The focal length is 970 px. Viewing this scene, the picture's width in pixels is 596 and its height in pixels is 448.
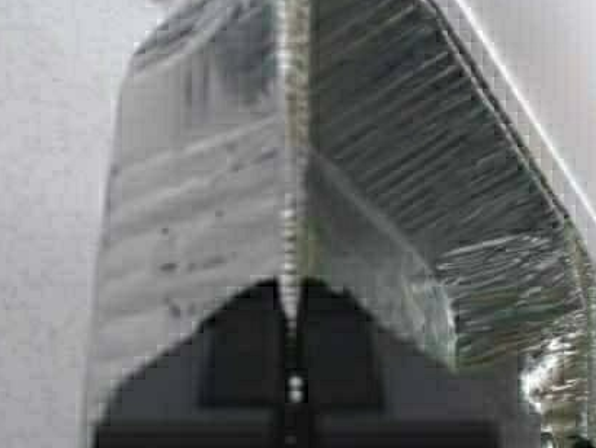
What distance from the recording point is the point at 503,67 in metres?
0.982

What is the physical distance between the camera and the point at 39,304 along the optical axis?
317mm

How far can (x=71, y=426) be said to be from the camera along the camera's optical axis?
1.017ft

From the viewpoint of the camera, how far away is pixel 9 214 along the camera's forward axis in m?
0.318

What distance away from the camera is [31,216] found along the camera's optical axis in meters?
0.328

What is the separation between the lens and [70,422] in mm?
310

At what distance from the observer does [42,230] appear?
331mm

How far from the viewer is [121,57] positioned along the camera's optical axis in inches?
16.37

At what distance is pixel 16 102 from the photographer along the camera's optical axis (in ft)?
1.122

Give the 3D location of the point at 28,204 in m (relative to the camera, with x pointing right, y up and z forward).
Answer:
(-0.091, 0.007, 0.329)
